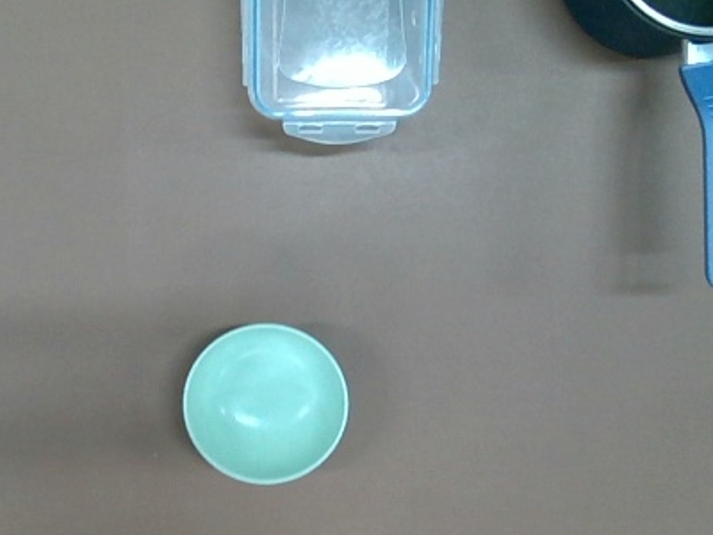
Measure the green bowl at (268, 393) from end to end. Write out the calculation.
Real size ≈ 13.5 cm
Opposite edges: (184, 404), (348, 404)
Size in pixels = 348 − 184 = 164 px
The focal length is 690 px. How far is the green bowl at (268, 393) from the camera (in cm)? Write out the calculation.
Depth = focal length × real size / size in pixels = 690 × 13.5 / 164 = 56.8 cm
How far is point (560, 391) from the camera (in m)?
0.594
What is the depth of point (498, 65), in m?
0.542
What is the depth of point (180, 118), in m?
0.557
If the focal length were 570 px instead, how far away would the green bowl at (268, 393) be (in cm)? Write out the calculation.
Depth = focal length × real size / size in pixels = 570 × 13.5 / 164 = 46.9 cm
